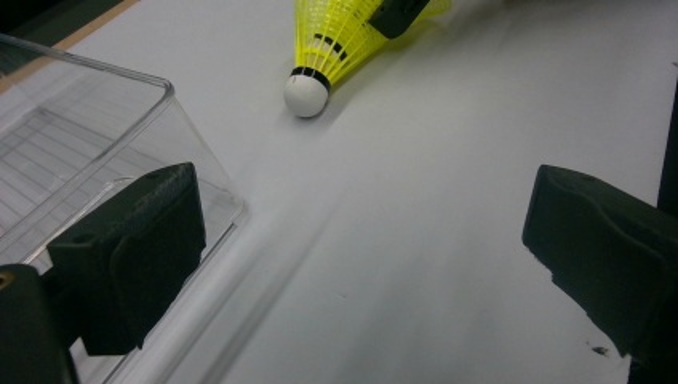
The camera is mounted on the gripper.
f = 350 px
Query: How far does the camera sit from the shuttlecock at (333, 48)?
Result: 21.8 centimeters, roughly.
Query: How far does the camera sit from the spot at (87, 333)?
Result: 6.3 centimeters, roughly.
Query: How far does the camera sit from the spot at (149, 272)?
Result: 7.0 centimeters, roughly.
